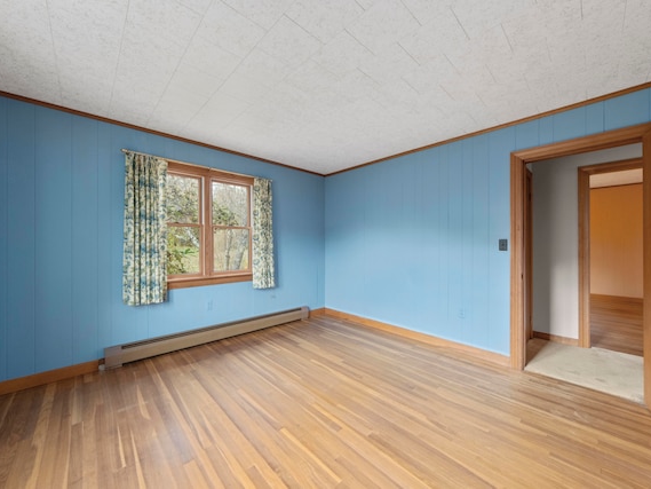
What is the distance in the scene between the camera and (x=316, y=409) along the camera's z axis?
2.04m

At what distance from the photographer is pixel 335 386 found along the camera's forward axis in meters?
2.37

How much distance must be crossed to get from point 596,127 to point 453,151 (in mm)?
1212

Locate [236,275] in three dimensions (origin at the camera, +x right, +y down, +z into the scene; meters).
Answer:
(-1.28, 0.44, 3.70)

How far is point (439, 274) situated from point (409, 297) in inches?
21.9

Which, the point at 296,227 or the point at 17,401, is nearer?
the point at 17,401

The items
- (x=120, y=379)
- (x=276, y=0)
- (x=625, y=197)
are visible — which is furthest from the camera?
(x=625, y=197)

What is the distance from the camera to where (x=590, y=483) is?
1.43 metres

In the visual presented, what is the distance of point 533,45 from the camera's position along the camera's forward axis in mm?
1724

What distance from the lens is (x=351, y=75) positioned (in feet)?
6.57

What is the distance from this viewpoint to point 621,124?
7.49ft

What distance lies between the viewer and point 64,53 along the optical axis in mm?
1719

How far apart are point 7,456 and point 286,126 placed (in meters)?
3.26

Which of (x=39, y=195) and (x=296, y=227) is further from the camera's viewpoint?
(x=296, y=227)

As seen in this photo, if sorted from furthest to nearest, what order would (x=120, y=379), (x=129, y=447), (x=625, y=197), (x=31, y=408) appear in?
1. (x=625, y=197)
2. (x=120, y=379)
3. (x=31, y=408)
4. (x=129, y=447)

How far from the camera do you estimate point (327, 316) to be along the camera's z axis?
4760 mm

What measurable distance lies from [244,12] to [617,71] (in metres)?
2.66

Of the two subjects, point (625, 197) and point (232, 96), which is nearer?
point (232, 96)

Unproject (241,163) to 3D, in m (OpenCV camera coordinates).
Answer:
(-1.23, -1.18, 3.79)

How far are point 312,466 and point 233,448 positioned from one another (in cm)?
52

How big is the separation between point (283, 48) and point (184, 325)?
10.2ft

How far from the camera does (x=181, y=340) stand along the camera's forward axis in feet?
10.2

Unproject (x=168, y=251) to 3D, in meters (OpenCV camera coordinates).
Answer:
(-1.93, 0.09, 3.16)
